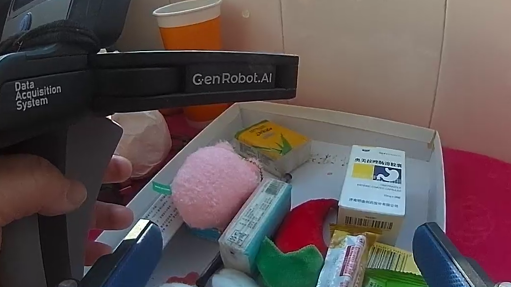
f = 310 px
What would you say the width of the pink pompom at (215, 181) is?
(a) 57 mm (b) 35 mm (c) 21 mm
(a)
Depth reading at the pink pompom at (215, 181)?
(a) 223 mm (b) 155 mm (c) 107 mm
(a)
